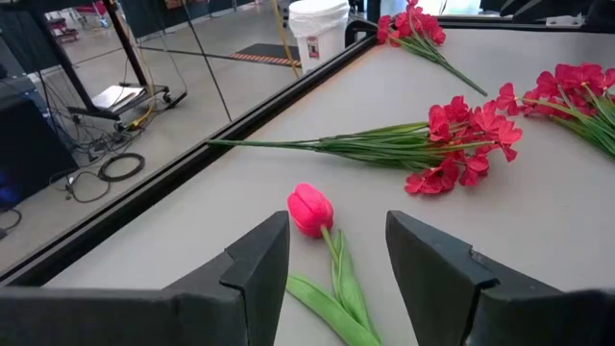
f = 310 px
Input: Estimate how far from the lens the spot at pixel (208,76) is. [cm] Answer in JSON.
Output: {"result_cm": 315.3}
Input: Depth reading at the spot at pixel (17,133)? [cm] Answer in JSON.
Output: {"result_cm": 172.2}
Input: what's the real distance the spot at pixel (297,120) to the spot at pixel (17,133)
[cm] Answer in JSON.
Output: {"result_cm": 209.2}
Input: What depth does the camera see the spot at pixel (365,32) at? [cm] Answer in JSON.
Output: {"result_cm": 65.1}
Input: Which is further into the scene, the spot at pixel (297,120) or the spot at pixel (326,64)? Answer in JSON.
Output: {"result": "spot at pixel (326,64)"}
